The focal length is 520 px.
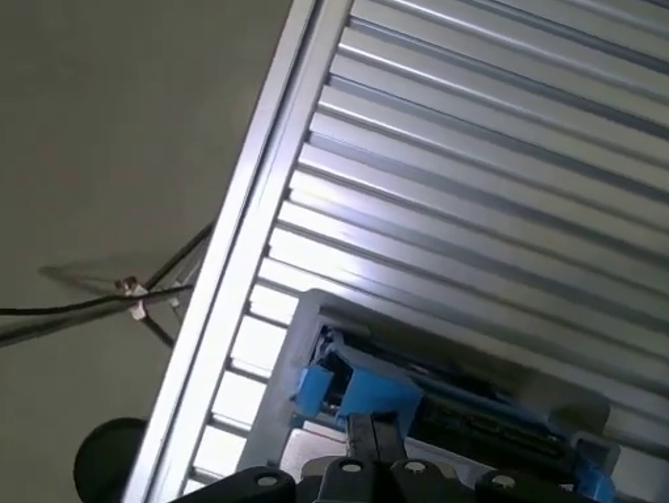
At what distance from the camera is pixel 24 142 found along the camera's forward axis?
1149 millimetres

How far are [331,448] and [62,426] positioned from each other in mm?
1034

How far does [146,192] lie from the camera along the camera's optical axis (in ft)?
3.731

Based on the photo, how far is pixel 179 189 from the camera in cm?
113.7

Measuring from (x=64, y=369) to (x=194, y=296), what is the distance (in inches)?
37.47

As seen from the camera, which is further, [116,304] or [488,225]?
[116,304]

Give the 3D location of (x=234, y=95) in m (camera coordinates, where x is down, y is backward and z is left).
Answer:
(-0.338, -1.144, 0.218)

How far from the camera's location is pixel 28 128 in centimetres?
115.0

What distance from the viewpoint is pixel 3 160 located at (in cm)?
115.0

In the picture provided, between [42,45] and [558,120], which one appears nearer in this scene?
[558,120]

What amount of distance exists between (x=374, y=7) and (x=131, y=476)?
355 millimetres

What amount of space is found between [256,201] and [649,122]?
265mm

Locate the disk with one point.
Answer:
(488, 407)

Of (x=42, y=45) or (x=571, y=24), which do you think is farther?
(x=42, y=45)

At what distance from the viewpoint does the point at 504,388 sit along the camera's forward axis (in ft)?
1.115

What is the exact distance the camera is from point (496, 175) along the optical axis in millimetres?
346

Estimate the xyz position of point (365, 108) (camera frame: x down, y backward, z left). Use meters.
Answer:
(-0.095, -0.351, -0.020)

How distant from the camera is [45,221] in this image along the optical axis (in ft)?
3.748
